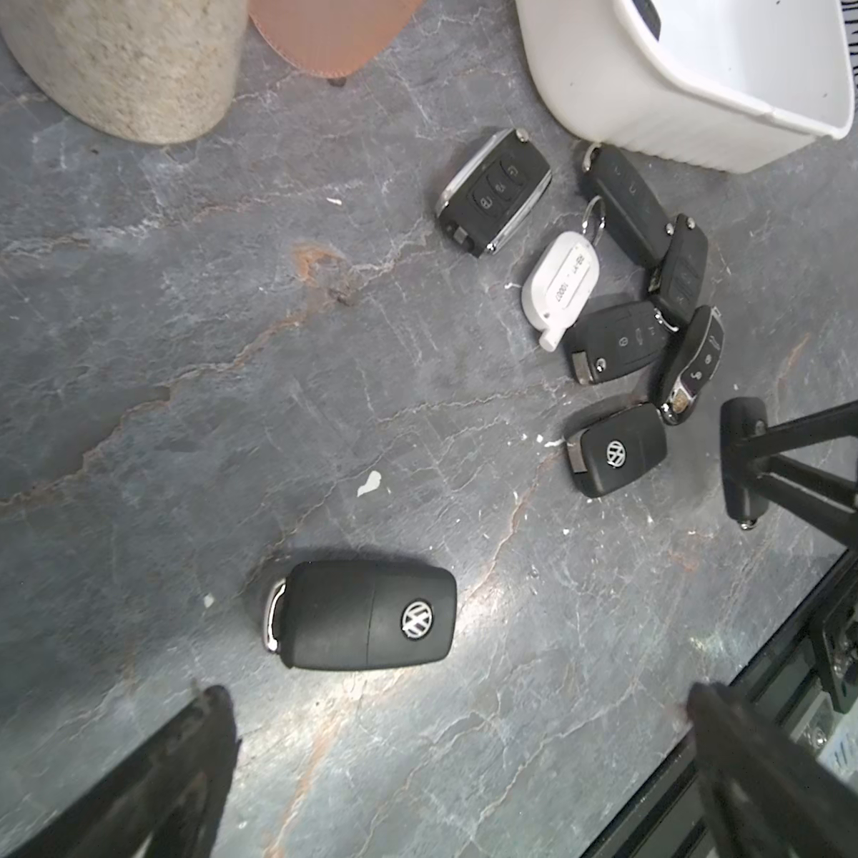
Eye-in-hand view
how to center the jaws on the white tub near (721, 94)? left or right, up or down, how much
Options: right by 4.8 inches, then down by 4.7 inches | left by 4.8 inches, then down by 4.7 inches | right by 4.8 inches, then up by 4.7 inches | left by 4.8 inches, then up by 4.7 inches
right by 4.8 inches, then up by 4.7 inches
How long is a straight line from the fingertips to the black car key near (354, 615)?
Options: 4.5 inches | 6.9 inches | 2.0 inches | 3.0 inches
3.0 inches
Quick check: fingertips to the white tub, along the approach axis, how far?
Options: 4.7 inches | 23.2 inches | 13.7 inches | 8.1 inches
8.1 inches
